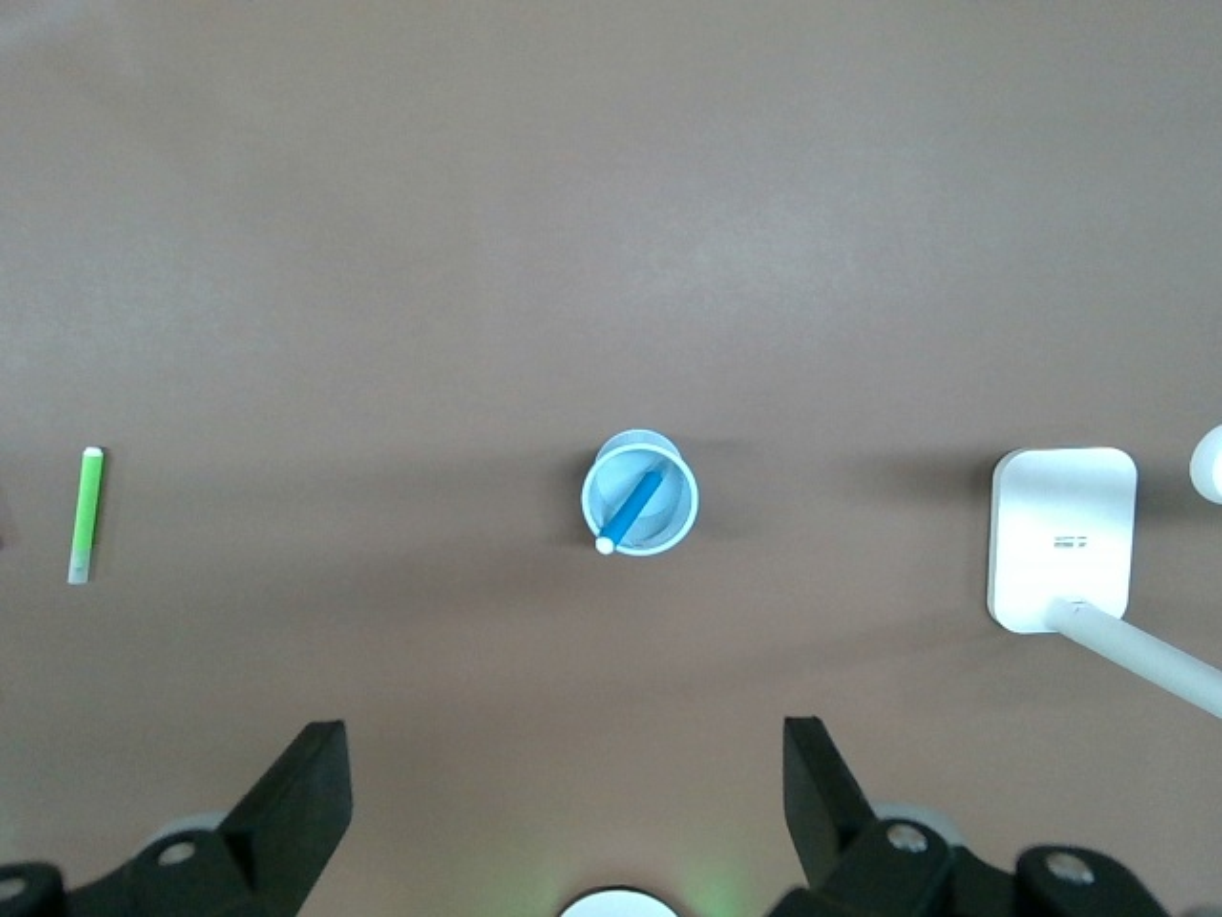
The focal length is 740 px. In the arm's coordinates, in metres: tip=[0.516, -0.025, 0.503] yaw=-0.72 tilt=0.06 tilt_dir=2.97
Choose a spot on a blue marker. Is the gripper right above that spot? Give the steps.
Blue marker: at (613, 533)
Where the gripper would land: (628, 446)
Gap right in the image ≈ -0.009 m
Gap up in the image ≈ -0.057 m
Image right, in the arm's axes = (cos(yaw), sin(yaw)) = (cos(-0.72), sin(-0.72)) = (0.752, -0.659)
Image up, in the arm's axes = (-sin(yaw), cos(yaw)) = (0.659, 0.752)
Move = gap right × image right + gap up × image up = -0.009 × (0.752, -0.659) + (-0.057) × (0.659, 0.752) = (-0.044, -0.037) m
New position = tip + move = (0.516, -0.025) + (-0.044, -0.037) = (0.472, -0.062) m
Distance to move = √((-0.044)² + (-0.037)²) = 0.057 m
Lined up (within 0.02 m)? 0.057 ≥ 0.02, so no
